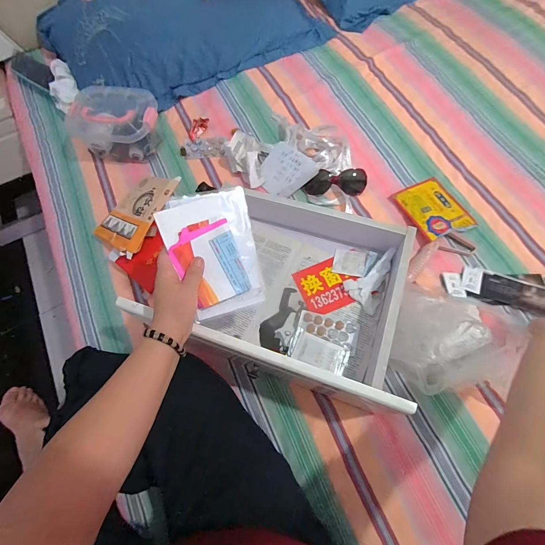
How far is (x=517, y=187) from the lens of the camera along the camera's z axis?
0.69 metres

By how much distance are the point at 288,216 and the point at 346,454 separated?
45.0 centimetres

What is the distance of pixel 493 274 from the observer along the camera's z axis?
1.955ft

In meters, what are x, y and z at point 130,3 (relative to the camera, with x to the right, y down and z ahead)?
(-0.365, -0.689, 0.801)

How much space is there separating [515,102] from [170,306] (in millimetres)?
910

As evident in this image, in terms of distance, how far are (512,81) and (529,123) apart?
15.2 cm

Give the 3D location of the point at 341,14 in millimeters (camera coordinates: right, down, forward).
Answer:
(196, -732, 885)

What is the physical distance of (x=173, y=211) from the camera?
0.42m

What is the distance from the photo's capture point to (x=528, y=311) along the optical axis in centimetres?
56.6

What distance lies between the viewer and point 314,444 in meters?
0.53

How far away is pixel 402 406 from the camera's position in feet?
1.26

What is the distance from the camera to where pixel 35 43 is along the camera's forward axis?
908 millimetres

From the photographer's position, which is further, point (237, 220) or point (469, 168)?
point (469, 168)

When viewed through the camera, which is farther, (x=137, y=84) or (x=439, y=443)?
(x=137, y=84)

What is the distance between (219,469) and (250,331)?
22.3cm

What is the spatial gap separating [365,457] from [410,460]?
69 mm

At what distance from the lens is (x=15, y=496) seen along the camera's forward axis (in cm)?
25.8

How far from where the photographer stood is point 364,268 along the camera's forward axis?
0.61m

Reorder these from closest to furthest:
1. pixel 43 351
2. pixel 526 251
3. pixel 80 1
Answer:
1. pixel 526 251
2. pixel 80 1
3. pixel 43 351

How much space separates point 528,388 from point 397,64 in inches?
32.63

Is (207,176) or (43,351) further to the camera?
(43,351)

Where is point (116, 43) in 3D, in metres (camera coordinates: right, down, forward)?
(-0.393, -0.577, 0.789)

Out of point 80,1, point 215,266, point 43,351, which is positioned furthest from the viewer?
point 43,351
